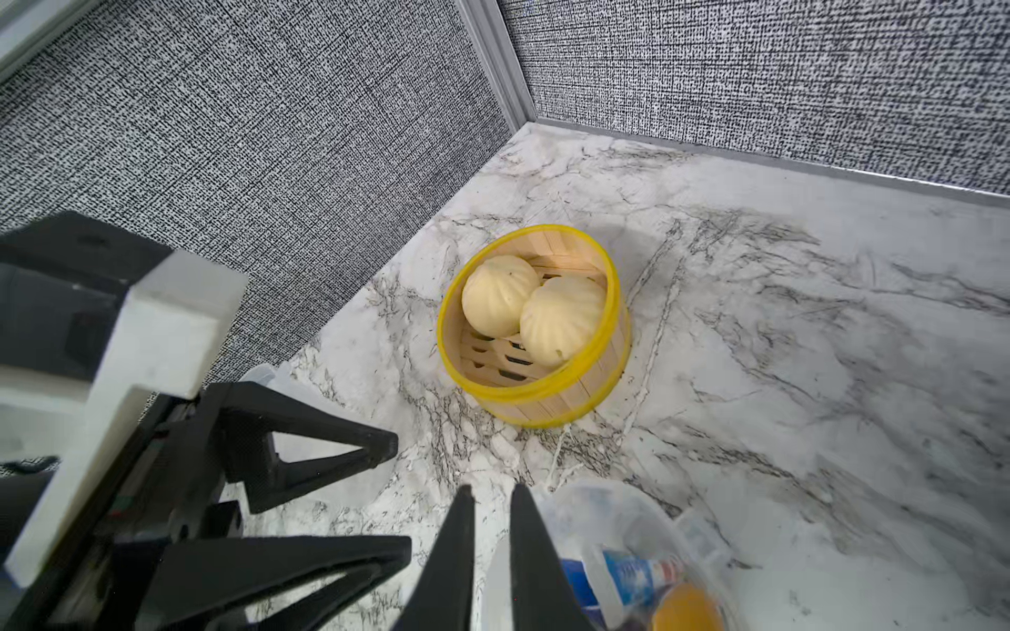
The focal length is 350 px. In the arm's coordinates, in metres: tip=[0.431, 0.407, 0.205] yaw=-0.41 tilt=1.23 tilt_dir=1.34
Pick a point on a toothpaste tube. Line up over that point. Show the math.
Toothpaste tube: at (635, 574)
Going straight down, the gripper lands at: (624, 585)
Error right in the image ≈ 0.025 m
Error up in the image ≈ -0.009 m (measured in the arm's xy plane; from this camera angle, the point appears above the landing spot)
Image right, in the arm's axes = (cos(yaw), sin(yaw)) = (cos(-0.41), sin(-0.41)) = (0.917, -0.399)
Image up, in the arm's axes = (-sin(yaw), cos(yaw)) = (0.399, 0.917)
Move = error right * image right + error up * image up = 0.025 * (0.917, -0.399) + (-0.009) * (0.399, 0.917) = (0.019, -0.018) m
New position = tip + move = (0.431, 0.407) + (0.019, -0.018) = (0.450, 0.389) m
Length of the move = sqrt(0.019^2 + (-0.018)^2) = 0.026 m
Lined up to begin with (within 0.02 m)? 0.026 >= 0.02, so no
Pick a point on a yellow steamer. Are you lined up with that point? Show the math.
Yellow steamer: at (545, 393)
Going straight down, the gripper lands at: (624, 585)
Error right in the image ≈ -0.021 m
Error up in the image ≈ 0.099 m
Image right, in the arm's axes = (cos(yaw), sin(yaw)) = (cos(-0.41), sin(-0.41)) = (0.917, -0.399)
Image up, in the arm's axes = (-sin(yaw), cos(yaw)) = (0.399, 0.917)
Move = error right * image right + error up * image up = -0.021 * (0.917, -0.399) + 0.099 * (0.399, 0.917) = (0.020, 0.099) m
New position = tip + move = (0.431, 0.407) + (0.020, 0.099) = (0.451, 0.506) m
Length of the move = sqrt(0.020^2 + 0.099^2) = 0.101 m
Lined up (within 0.02 m)? 0.101 >= 0.02, so no
